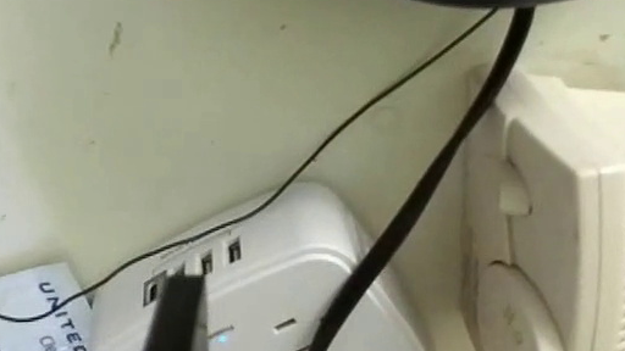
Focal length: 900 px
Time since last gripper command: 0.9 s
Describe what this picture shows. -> A white power outlet unit with USB ports sits on a pale surface beside an off-white plastic device, with dark cables running across the view and a printed paper or packet at the lower left.
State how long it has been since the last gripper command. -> It has been 0.9 seconds since the last gripper command.
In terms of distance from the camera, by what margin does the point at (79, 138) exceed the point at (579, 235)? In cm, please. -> 3.9
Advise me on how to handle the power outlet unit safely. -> Hold it by its plastic casing with dry hands, and avoid pulling on the cables or poking anything into the sockets.
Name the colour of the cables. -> The cables are black.
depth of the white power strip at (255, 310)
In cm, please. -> 27.4
